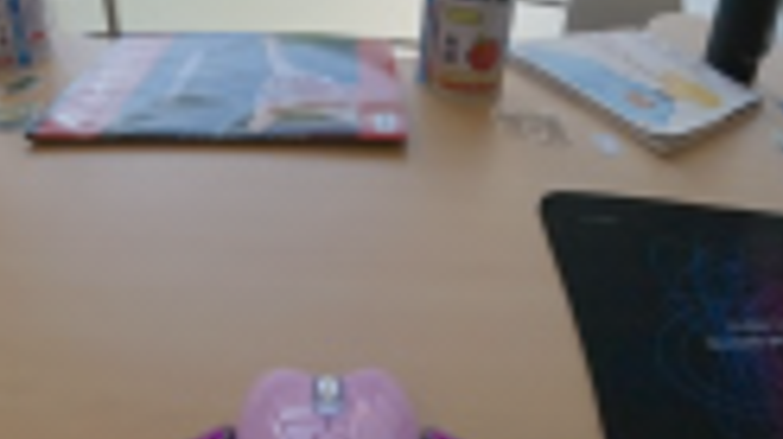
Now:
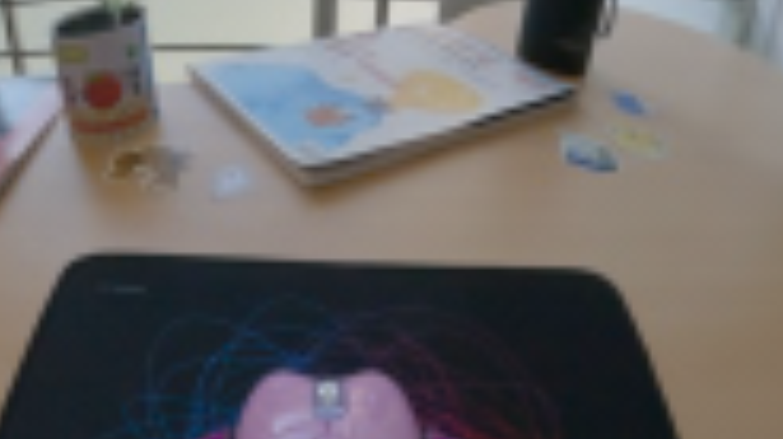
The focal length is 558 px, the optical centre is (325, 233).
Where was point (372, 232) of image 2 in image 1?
[716, 188]
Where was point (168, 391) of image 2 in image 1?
[683, 290]
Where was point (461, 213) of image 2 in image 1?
[752, 179]
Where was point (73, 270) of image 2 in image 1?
[546, 205]
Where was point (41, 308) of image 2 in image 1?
[541, 235]
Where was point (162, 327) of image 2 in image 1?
[649, 247]
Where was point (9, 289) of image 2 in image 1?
[493, 220]
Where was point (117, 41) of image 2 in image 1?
[506, 13]
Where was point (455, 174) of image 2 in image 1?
[732, 153]
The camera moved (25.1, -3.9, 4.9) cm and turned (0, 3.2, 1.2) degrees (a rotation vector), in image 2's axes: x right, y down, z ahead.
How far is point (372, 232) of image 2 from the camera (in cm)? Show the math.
Match in image 1: (716, 188)
Lens distortion: too large to triangulate
Depth by eye ≈ 31.5 cm
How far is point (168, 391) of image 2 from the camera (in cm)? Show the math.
Match in image 1: (683, 290)
Lens distortion: too large to triangulate
Depth by eye ≈ 22.5 cm
